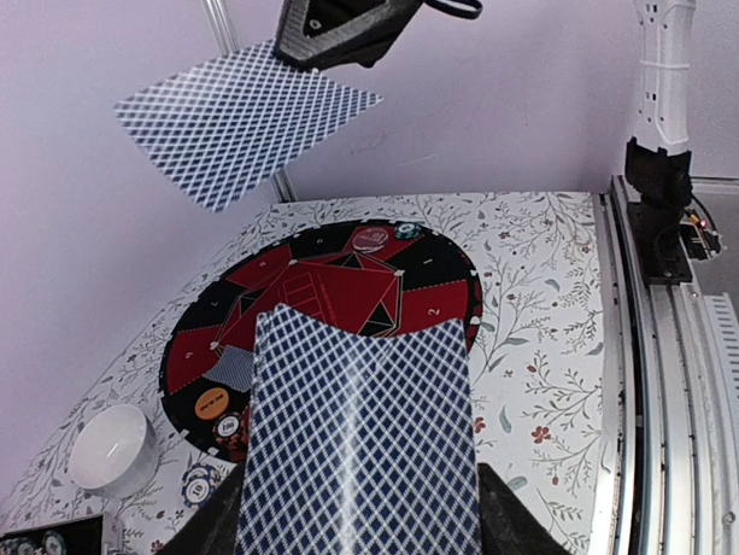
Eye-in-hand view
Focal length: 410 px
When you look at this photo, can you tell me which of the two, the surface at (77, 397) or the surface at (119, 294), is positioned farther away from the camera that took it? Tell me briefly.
The surface at (119, 294) is deeper.

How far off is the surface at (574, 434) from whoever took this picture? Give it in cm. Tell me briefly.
Somewhere near 32.5 cm.

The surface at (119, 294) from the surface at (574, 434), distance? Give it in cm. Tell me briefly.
About 68.6 cm apart.

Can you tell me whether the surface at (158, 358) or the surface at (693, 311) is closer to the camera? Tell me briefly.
It's the surface at (693, 311).

